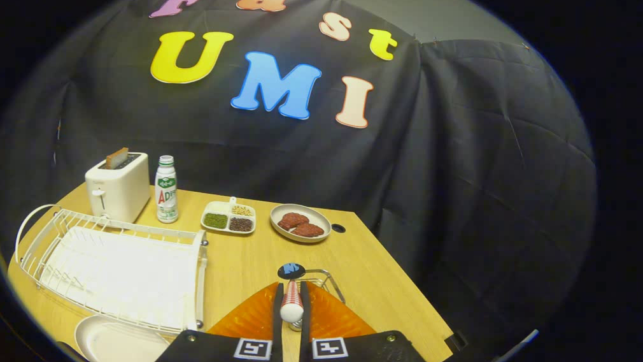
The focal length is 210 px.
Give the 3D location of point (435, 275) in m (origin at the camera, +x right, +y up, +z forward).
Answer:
(0.585, -0.506, 0.820)

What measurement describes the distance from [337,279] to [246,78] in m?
0.880

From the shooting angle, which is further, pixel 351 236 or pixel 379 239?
pixel 379 239

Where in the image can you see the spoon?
[291, 302]

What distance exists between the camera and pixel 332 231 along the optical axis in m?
0.675

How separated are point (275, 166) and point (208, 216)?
0.444 metres

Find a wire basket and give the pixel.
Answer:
(325, 279)

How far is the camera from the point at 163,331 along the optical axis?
13.8 centimetres

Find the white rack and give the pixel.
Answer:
[118,268]

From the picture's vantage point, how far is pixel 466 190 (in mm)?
805

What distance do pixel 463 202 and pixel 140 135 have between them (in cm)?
143.3

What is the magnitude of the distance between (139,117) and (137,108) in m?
0.051

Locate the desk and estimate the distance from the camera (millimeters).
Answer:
(379, 284), 449 millimeters

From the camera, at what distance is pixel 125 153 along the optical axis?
385 millimetres

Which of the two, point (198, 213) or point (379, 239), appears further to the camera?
point (379, 239)

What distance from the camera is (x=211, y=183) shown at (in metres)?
0.801

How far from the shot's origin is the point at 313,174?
1002 mm

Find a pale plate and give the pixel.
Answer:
(115, 348)

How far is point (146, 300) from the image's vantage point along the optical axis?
0.197 metres

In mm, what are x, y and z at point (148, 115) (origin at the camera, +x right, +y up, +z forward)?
(-664, 330, 574)

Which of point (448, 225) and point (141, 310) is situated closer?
point (141, 310)

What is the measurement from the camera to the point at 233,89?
0.721m
